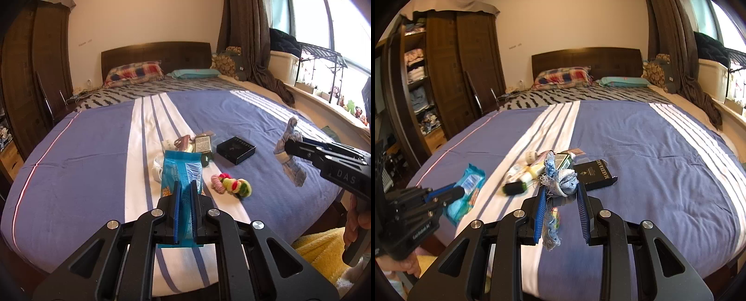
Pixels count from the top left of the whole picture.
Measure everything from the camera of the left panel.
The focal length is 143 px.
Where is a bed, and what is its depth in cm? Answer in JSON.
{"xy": [88, 148], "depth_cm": 38.3}
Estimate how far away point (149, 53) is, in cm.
147.1
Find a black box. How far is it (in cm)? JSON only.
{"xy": [236, 150], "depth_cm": 32.1}
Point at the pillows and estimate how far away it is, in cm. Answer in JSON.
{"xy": [134, 74], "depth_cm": 127.6}
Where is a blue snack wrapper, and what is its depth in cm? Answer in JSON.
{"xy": [182, 167], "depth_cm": 13.5}
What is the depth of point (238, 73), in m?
1.397
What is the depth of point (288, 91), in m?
0.941
